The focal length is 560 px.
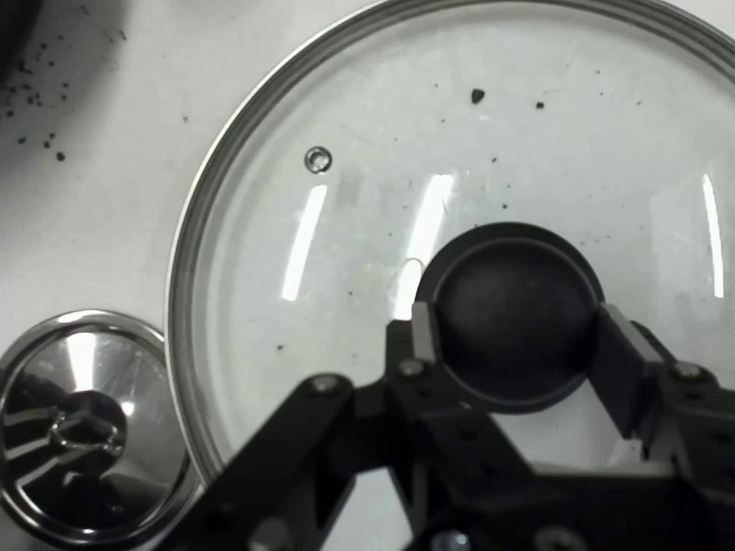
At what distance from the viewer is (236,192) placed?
22.8 cm

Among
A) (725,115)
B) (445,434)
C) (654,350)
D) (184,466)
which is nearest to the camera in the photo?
(445,434)

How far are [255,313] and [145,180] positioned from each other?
2.94 inches

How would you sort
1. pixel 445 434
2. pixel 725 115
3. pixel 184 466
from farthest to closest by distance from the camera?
pixel 184 466 > pixel 725 115 > pixel 445 434

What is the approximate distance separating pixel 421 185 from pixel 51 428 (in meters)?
0.183

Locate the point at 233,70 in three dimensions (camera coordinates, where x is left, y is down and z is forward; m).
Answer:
(0.055, -0.085, 0.238)

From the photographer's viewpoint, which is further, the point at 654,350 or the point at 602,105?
the point at 602,105

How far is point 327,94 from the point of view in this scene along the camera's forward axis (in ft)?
0.734

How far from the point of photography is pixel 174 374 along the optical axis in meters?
0.220

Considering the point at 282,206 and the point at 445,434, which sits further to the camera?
the point at 282,206

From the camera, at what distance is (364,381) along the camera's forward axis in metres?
0.219

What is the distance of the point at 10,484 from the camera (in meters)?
0.245

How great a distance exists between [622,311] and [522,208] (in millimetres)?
53

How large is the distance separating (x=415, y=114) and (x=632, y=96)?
8.2cm

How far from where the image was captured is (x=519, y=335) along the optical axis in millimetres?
155

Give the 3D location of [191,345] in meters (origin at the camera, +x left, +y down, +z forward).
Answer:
(0.070, 0.028, 0.228)

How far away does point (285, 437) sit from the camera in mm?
103

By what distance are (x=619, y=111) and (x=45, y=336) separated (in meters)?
0.249

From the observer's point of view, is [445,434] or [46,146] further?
[46,146]

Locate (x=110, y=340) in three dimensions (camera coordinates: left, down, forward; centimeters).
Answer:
(10.6, 2.7, 24.2)

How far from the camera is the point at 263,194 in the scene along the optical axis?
227mm

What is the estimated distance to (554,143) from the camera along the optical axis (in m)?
0.208

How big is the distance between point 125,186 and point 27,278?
5.8 cm
